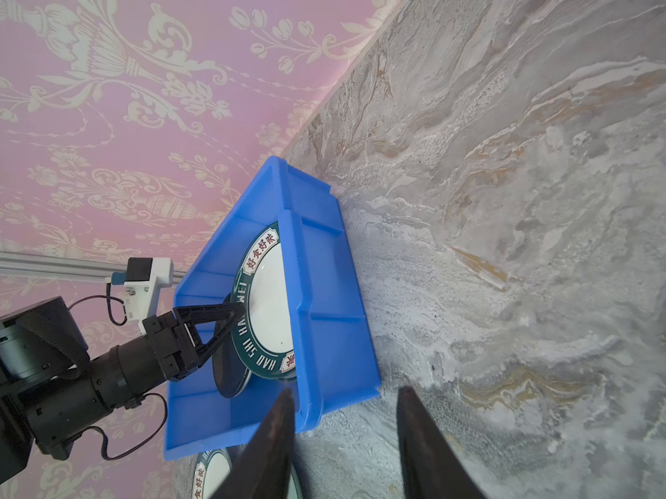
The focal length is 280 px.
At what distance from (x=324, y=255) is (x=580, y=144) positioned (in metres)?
0.212

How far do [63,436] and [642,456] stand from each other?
0.450 m

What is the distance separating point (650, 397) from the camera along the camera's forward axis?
140mm

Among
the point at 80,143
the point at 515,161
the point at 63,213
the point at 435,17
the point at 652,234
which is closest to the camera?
the point at 652,234

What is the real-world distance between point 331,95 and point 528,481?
440 mm

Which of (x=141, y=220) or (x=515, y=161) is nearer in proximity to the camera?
(x=515, y=161)

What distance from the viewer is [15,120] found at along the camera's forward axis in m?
0.413

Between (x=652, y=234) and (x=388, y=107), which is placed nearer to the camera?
(x=652, y=234)

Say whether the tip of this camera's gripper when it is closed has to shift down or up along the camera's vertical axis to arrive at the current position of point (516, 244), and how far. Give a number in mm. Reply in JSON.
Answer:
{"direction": "up", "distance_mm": 52}

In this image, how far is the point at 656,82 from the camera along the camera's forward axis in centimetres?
15.4

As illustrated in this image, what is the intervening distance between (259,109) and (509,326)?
443mm

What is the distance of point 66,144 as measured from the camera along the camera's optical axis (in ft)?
1.502

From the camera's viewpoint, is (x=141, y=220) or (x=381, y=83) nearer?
(x=381, y=83)

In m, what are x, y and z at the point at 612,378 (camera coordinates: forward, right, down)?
(0.151, 0.156, 0.067)

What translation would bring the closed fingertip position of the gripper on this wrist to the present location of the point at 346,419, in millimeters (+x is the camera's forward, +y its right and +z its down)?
(198, 12, 116)

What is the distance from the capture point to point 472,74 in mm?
245

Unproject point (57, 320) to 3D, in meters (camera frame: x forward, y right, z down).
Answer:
(0.280, -0.262, 0.063)

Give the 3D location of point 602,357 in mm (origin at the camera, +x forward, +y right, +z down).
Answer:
(156, 154, 58)

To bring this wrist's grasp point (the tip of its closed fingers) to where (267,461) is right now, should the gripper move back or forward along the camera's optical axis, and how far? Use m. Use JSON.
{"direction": "back", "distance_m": 0.023}

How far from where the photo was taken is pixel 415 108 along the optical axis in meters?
0.288

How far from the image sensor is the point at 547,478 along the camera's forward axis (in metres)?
0.167

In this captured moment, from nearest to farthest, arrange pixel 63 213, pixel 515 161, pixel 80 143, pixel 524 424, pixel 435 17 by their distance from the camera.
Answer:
pixel 524 424
pixel 515 161
pixel 435 17
pixel 80 143
pixel 63 213

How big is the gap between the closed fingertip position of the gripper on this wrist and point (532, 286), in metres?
0.162

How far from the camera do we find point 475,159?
0.229m

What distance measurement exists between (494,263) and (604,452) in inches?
4.45

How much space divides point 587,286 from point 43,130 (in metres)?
0.669

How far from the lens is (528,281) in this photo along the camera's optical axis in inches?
7.37
